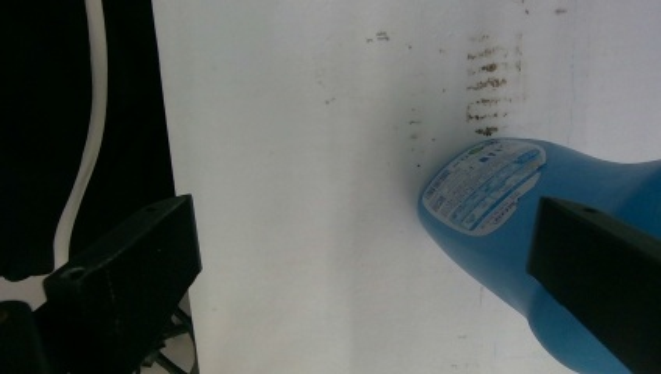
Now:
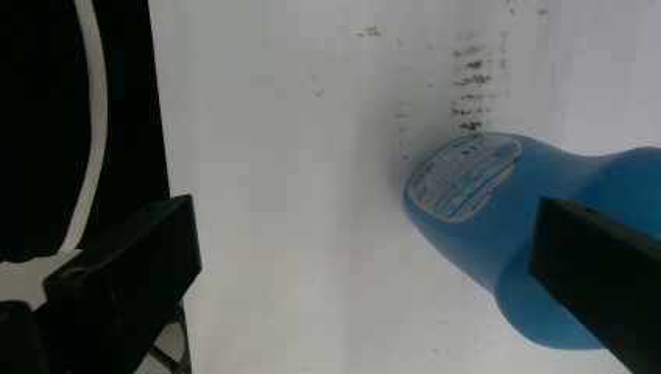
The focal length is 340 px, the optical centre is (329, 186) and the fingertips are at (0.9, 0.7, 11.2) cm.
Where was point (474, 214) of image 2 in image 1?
[498, 227]
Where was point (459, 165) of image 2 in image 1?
[477, 173]
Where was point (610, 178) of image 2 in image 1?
[657, 189]
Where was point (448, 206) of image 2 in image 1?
[468, 217]
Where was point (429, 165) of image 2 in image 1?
[444, 173]
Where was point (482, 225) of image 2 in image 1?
[508, 239]
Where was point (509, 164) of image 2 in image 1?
[533, 172]
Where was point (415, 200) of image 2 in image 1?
[431, 210]
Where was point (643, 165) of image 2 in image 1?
out of view
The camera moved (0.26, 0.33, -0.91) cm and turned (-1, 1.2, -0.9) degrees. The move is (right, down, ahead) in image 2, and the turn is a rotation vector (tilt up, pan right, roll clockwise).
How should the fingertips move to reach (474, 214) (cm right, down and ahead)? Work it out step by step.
In image 1: (498, 227)
Lens distortion: small
With the camera's turn undone = (498, 227) rotated by (1, -1.2, 0.9) degrees = (488, 223)
Shift in x = 488 − 474 = 14 px
Pixels from centre = 488 − 329 = 159 px
Depth = (focal length × move right − pixels from centre × move ahead) ÷ shift = (340 × 0.26 − 159 × (-0.91)) ÷ 14 = (88.4 − (-144.69)) ÷ 14 = 233.09 ÷ 14 = 16.6 cm
Right of the camera = (x − centre x) × depth ÷ focal length = (474 − 329) × 16.6 ÷ 340 = 7.1 cm
Down from the camera = (y − centre y) × depth ÷ focal length = (214 − 186) × 16.6 ÷ 340 = 1.4 cm
Offset = (right, down, depth) − fingertips = (7.1, 1.4, 16.6) − (0.9, 0.7, 11.2) = (6.2, 0.7, 5.4) cm
Is that point where the fingertips would close? no
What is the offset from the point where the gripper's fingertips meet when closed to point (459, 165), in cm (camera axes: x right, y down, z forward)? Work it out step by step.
In image 1: (477, 173)
Lens distortion: small
With the camera's turn undone = (477, 173) rotated by (1, -1.2, 0.9) degrees = (469, 169)
Shift in x = 469 − 459 = 10 px
Pixels from centre = 469 − 329 = 140 px
Depth = (focal length × move right − pixels from centre × move ahead) ÷ shift = (340 × 0.26 − 140 × (-0.91)) ÷ 10 = (88.4 − (-127.4)) ÷ 10 = 215.8 ÷ 10 = 21.6 cm
Right of the camera = (x − centre x) × depth ÷ focal length = (459 − 329) × 21.6 ÷ 340 = 8.3 cm
Down from the camera = (y − centre y) × depth ÷ focal length = (165 − 186) × 21.6 ÷ 340 = -1.3 cm
Offset = (right, down, depth) − fingertips = (8.3, -1.3, 21.6) − (0.9, 0.7, 11.2) = (7.4, -2.0, 10.4) cm
Is that point where the fingertips would close? no
